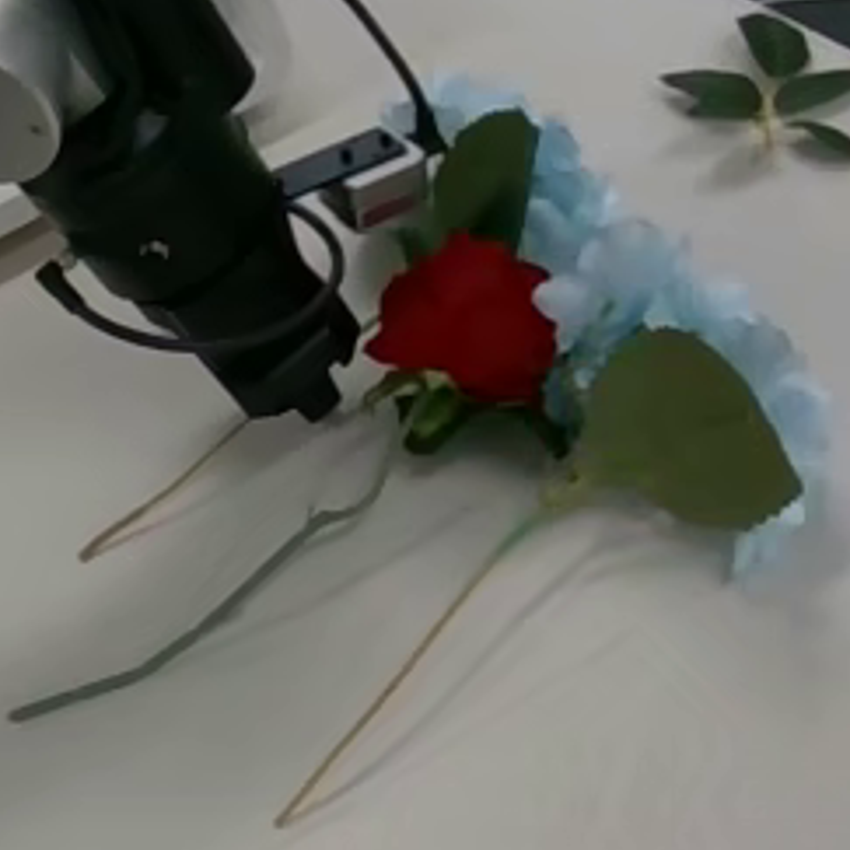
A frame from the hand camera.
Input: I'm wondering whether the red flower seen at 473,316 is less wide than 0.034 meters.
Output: no
